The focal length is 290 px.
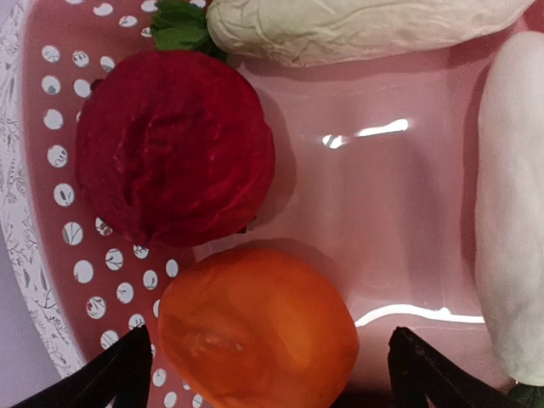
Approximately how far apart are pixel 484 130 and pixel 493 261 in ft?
0.14

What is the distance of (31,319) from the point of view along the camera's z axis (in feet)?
0.98

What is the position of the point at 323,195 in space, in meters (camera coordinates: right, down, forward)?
(0.023, -0.002, 0.124)

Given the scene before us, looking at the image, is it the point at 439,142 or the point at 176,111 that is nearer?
the point at 176,111

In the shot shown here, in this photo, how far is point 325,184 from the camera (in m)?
0.12

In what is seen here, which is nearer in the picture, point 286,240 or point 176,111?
point 176,111

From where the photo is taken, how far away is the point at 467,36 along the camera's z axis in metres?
0.07

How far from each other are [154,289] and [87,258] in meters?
0.04

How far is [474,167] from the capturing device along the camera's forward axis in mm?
99

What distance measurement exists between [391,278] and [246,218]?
0.07 m

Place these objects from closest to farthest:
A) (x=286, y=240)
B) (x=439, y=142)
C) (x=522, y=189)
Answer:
(x=522, y=189), (x=439, y=142), (x=286, y=240)

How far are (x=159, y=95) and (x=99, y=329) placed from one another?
0.09m

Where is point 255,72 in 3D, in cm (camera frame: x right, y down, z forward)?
(-0.6, -5.9, 12.4)

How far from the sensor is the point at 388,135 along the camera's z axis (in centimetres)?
11.0

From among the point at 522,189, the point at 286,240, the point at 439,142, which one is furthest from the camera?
the point at 286,240

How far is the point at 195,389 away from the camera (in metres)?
0.10

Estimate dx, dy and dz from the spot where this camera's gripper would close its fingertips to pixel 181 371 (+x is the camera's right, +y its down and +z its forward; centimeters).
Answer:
(-3.6, 1.8, 0.8)

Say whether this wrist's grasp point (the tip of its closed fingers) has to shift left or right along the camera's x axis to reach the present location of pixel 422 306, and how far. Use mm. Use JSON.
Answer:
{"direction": "right", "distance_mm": 70}

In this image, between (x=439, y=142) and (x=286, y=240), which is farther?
(x=286, y=240)

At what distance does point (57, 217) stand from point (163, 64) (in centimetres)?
6.6

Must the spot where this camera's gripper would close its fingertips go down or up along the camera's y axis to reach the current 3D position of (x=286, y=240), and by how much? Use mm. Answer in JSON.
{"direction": "up", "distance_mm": 33}

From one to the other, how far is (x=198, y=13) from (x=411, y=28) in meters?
0.08

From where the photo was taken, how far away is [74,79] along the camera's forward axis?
9.5 cm

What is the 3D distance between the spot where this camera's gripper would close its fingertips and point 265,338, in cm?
1.4

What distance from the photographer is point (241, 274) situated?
0.09 metres

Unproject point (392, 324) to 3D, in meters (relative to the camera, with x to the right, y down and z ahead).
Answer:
(0.059, 0.059, 0.121)

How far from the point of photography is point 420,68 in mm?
101
